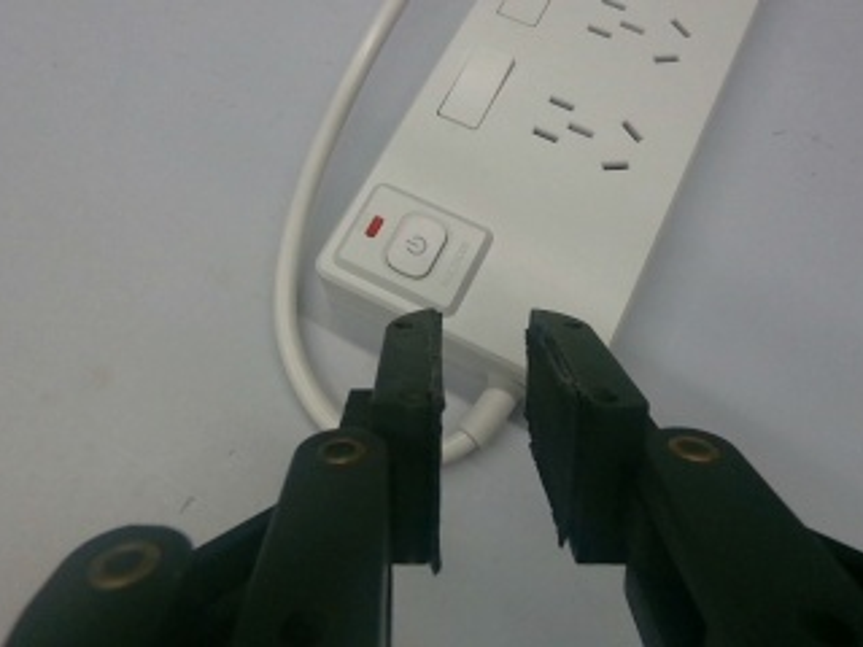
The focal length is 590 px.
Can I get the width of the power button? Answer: About 0.5 inches
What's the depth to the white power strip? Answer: About 6.7 inches
